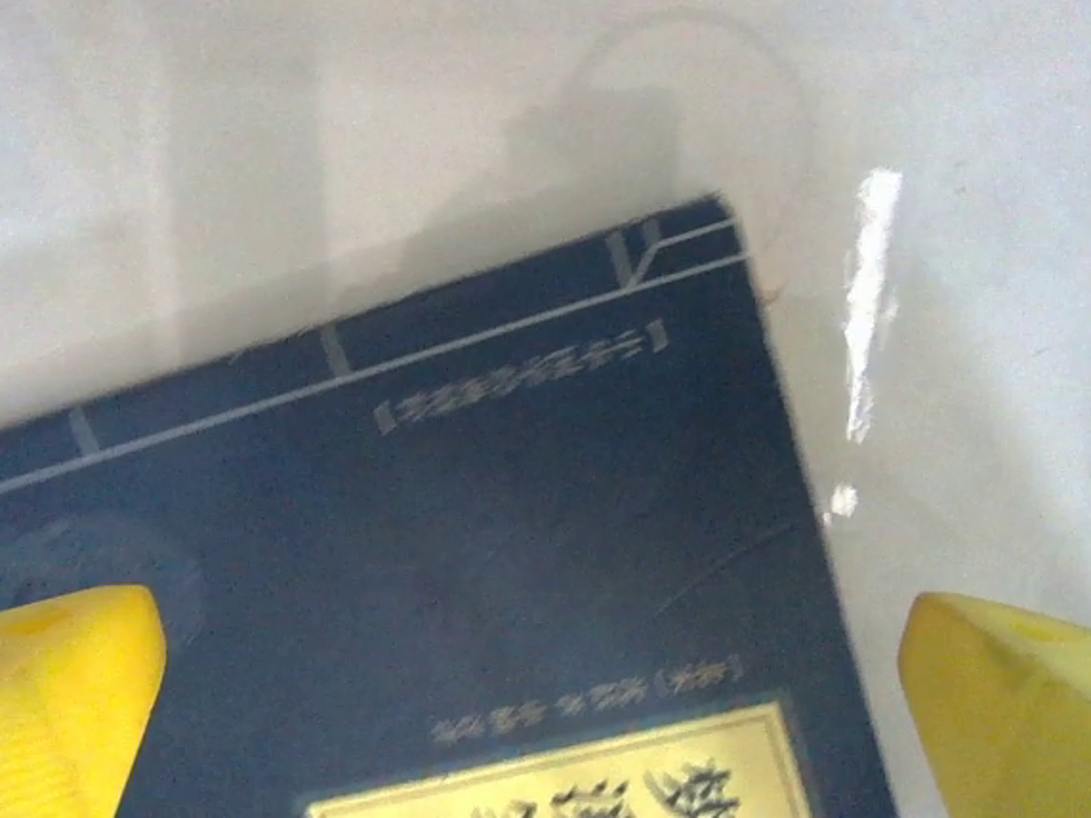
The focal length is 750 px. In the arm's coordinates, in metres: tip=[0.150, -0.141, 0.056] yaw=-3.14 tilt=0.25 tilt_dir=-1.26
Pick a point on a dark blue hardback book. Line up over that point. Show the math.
Dark blue hardback book: pixel (485, 521)
Spot straight below the gripper: (546, 520)
Offset right in the picture ≈ -0.010 m
Offset up in the picture ≈ 0.000 m
Picture right, in the arm's axes = (cos(yaw), sin(yaw)) = (cos(-3.14), sin(-3.14)) = (-1.000, -0.002)
Picture up, in the arm's axes = (-sin(yaw), cos(yaw)) = (0.002, -1.000)
Move = offset right × picture right + offset up × picture up = -0.010 × (-1.000, -0.002) + 0.000 × (0.002, -1.000) = (0.010, 0.000) m
New position = tip + move = (0.150, -0.141) + (0.010, 0.000) = (0.160, -0.141) m
Distance to move = √(0.010² + 0.000²) = 0.010 m
Lined up already (within 0.02 m)? 0.010 < 0.02, so yes
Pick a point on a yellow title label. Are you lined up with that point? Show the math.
Yellow title label: pixel (723, 765)
Spot straight below the gripper: (546, 520)
Offset right in the picture ≈ 0.032 m
Offset up in the picture ≈ -0.045 m
Picture right, in the arm's axes = (cos(yaw), sin(yaw)) = (cos(-3.14), sin(-3.14)) = (-1.000, -0.002)
Picture up, in the arm's axes = (-sin(yaw), cos(yaw)) = (0.002, -1.000)
Move = offset right × picture right + offset up × picture up = 0.032 × (-1.000, -0.002) + (-0.045) × (0.002, -1.000) = (-0.032, 0.045) m
New position = tip + move = (0.150, -0.141) + (-0.032, 0.045) = (0.118, -0.096) m
Distance to move = √((-0.032)² + 0.045²) = 0.055 m
Lined up (within 0.02 m)? 0.055 ≥ 0.02, so no
